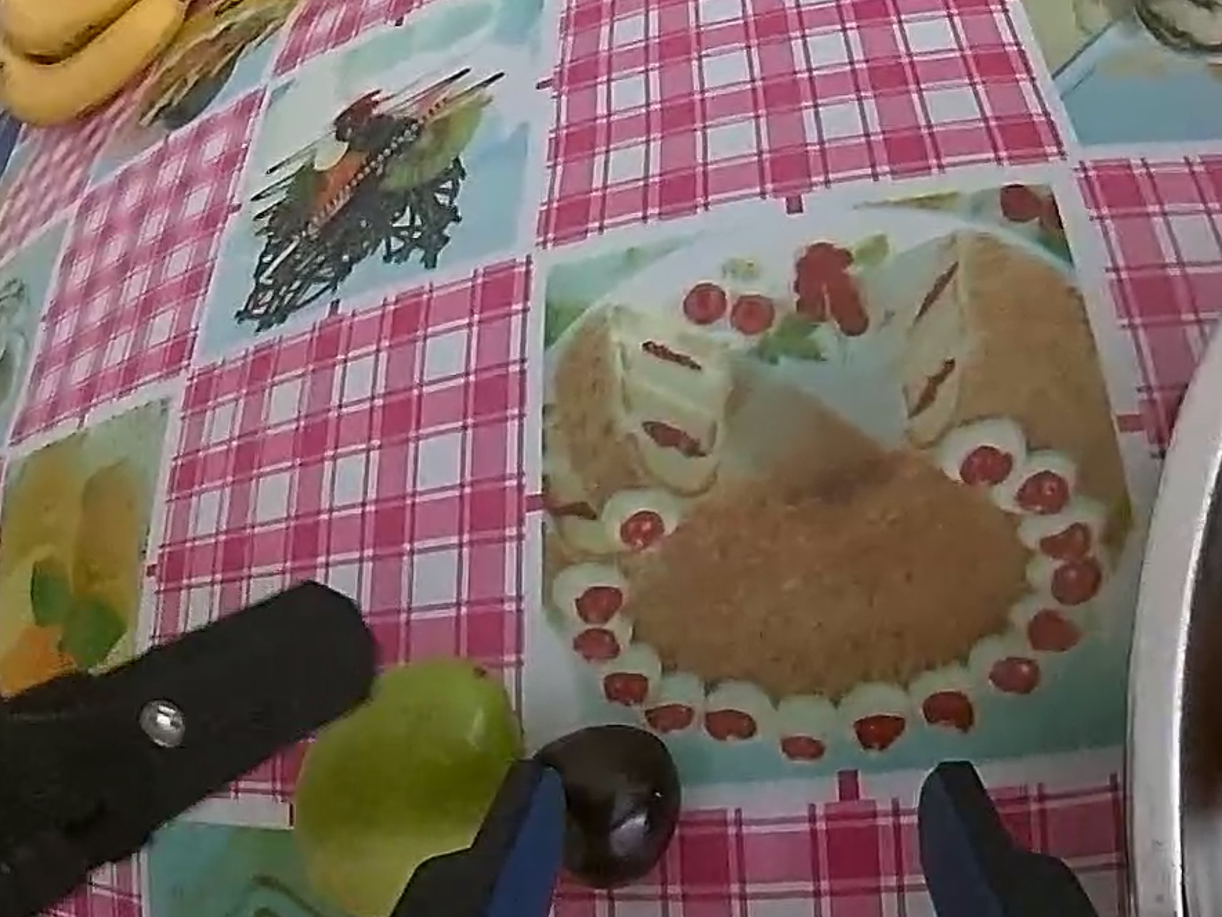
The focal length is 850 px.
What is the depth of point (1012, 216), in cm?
16.0
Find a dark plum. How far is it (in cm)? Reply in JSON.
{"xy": [618, 802], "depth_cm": 13.4}
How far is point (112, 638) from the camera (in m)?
0.201
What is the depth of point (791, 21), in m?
0.190
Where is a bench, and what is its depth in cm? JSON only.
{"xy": [767, 72], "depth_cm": 18.7}
